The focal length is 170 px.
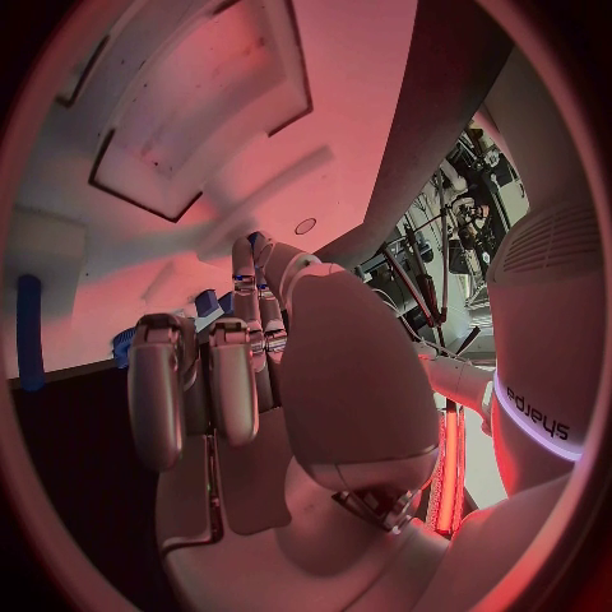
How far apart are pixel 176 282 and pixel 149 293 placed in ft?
0.088

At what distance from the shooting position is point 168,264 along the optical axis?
0.101 meters

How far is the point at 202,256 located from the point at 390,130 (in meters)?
0.161

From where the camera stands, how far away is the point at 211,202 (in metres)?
0.081

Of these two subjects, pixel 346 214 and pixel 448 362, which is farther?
pixel 448 362

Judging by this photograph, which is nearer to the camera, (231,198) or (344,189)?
(231,198)

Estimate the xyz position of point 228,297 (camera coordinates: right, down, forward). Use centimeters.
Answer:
(-8.9, -0.8, 20.0)

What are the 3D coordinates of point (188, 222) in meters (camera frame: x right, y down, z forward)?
(-0.066, -0.039, 0.083)

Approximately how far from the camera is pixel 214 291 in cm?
17.0

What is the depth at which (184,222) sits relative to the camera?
0.267ft

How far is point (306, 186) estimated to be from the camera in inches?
4.23

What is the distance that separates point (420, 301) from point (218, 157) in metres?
0.741

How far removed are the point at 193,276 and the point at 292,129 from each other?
120mm

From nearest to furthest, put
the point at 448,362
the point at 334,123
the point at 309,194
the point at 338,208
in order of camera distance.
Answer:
1. the point at 334,123
2. the point at 309,194
3. the point at 338,208
4. the point at 448,362

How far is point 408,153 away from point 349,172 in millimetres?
77

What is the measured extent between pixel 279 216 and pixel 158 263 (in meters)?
0.093

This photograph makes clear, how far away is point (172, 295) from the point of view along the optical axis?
13.5cm

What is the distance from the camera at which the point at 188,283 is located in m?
0.135

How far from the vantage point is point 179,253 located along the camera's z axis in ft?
0.325

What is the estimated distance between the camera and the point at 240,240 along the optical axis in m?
0.120

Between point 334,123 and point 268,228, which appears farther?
point 268,228

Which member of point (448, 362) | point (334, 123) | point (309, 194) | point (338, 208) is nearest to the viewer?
point (334, 123)

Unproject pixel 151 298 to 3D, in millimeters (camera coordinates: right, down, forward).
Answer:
(-134, -5, 119)
